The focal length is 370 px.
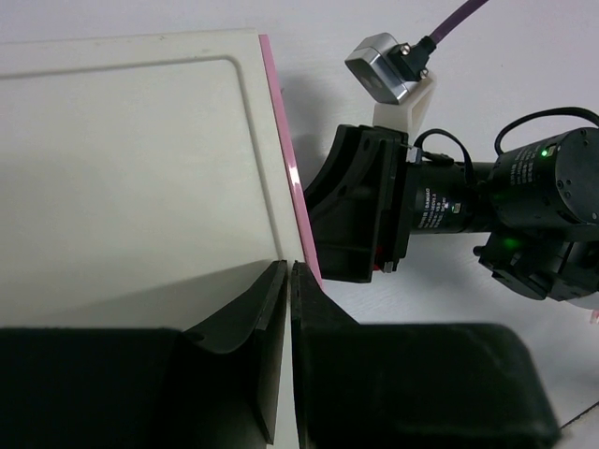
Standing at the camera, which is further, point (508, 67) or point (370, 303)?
point (508, 67)

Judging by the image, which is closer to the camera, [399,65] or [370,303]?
[399,65]

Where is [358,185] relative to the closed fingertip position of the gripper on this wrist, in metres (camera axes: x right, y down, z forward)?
(0.042, -0.043, 0.084)

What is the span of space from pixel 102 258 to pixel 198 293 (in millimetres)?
33

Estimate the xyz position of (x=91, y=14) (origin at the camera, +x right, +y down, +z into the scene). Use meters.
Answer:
(-0.145, -0.144, 0.248)

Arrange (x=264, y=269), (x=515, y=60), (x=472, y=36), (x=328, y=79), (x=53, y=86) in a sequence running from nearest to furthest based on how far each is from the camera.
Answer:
(x=53, y=86) → (x=264, y=269) → (x=328, y=79) → (x=472, y=36) → (x=515, y=60)

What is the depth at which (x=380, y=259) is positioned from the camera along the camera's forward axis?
0.258 m

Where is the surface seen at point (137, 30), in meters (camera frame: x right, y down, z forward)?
(-0.119, -0.139, 0.260)

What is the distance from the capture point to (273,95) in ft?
0.455

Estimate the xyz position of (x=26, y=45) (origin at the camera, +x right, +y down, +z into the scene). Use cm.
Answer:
(-8.2, -5.3, 10.7)

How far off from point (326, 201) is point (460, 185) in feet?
0.323

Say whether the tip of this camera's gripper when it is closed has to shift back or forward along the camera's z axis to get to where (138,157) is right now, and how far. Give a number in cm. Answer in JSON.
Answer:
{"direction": "back", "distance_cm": 2.8}

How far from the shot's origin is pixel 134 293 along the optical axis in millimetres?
122

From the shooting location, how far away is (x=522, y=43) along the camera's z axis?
0.411m

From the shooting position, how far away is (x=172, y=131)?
0.125m

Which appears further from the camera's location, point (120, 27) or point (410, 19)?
point (410, 19)

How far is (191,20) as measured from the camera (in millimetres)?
274

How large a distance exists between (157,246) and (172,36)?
7.1 cm

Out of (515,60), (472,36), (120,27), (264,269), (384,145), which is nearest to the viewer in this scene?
(264,269)

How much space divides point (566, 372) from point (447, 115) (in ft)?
1.238

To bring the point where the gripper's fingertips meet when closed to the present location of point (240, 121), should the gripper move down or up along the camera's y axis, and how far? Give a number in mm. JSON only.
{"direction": "up", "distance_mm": 56}

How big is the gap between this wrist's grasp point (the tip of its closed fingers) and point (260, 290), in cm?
4.1

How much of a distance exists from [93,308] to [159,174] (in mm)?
48

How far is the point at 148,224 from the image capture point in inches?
4.84

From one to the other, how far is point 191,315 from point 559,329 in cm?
50.8

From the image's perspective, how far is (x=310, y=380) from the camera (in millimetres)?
31

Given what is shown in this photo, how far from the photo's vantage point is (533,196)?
8.45 inches
